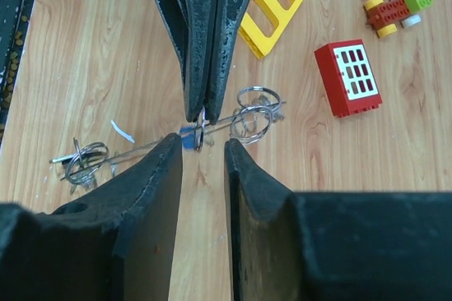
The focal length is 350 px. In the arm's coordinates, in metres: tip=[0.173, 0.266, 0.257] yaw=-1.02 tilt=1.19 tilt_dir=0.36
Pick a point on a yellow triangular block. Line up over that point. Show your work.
Yellow triangular block: pixel (279, 15)
Going straight down, the gripper lands at: (115, 178)
Gap right in the picture ≈ 0.196 m
Gap up in the picture ≈ 0.216 m
Picture right, in the arm's axes = (cos(yaw), sin(yaw)) = (cos(-1.02), sin(-1.02)) = (0.523, -0.852)
Picture up, in the arm's axes = (-sin(yaw), cos(yaw)) = (0.852, 0.523)
Move = gap right × picture right + gap up × picture up = 0.196 × (0.523, -0.852) + 0.216 × (0.852, 0.523) = (0.287, -0.054) m
Target = tip + move = (0.173, 0.266) + (0.287, -0.054) = (0.460, 0.212) m
Distance to move = √(0.287² + (-0.054)²) = 0.292 m
Already lined up (within 0.02 m)? 0.292 ≥ 0.02, so no
